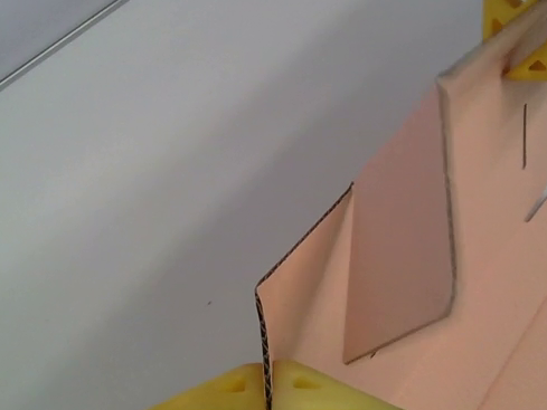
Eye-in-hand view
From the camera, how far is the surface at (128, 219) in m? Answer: approximately 0.332 meters
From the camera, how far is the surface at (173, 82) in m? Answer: approximately 0.411 meters
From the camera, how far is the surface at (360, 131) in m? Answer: approximately 0.348 meters
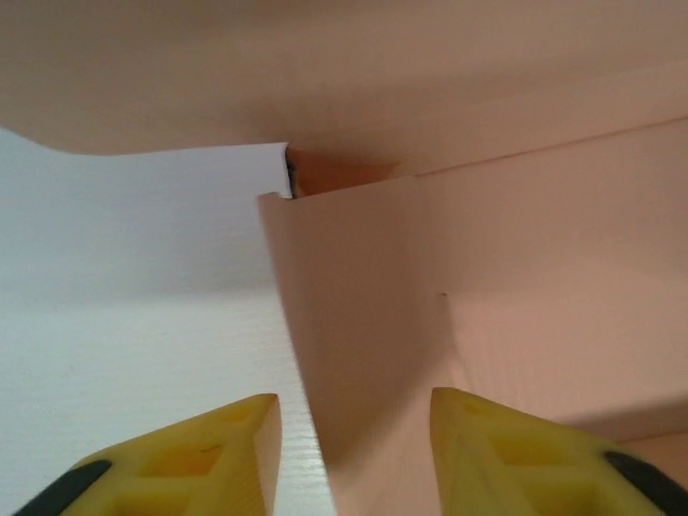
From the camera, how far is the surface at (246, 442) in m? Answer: approximately 0.070 meters
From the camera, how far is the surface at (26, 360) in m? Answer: approximately 0.138 meters
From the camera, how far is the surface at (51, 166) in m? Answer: approximately 0.129 meters
